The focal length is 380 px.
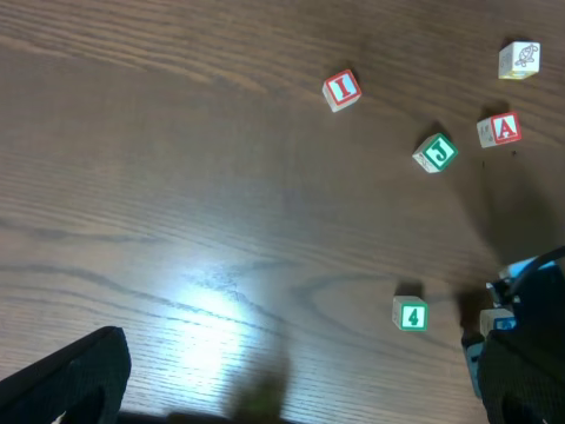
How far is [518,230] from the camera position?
0.43 metres

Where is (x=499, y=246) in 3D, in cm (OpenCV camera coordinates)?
(25.1, 4.0, 42.8)

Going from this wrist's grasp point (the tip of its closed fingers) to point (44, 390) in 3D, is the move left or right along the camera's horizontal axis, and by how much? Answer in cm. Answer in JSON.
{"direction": "left", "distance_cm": 4.5}

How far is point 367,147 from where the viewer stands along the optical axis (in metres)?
0.43

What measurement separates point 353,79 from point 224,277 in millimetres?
256

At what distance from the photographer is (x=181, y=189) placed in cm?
43.2

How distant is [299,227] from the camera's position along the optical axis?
1.414ft

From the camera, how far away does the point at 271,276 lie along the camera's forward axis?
0.43 meters

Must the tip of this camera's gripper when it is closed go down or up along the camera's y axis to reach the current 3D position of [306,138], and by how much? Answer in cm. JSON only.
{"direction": "up", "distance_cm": 11.6}

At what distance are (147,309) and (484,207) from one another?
1.311 ft

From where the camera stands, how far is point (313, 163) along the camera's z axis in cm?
42.8

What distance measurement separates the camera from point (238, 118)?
428 millimetres

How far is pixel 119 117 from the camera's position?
0.43m

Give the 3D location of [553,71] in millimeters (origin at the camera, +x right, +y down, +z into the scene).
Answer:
(311, -161, 420)

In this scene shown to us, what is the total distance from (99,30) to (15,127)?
0.14 metres

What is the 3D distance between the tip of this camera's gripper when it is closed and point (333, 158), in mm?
350

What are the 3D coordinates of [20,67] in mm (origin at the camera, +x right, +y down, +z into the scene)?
(-288, -159, 431)

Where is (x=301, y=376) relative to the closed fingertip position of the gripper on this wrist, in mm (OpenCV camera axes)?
(19, 154, 342)

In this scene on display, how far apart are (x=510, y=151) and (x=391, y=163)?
0.14 meters

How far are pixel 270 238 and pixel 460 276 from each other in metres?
0.22

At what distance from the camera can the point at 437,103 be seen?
0.42 m

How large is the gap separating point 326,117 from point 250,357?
0.28 m
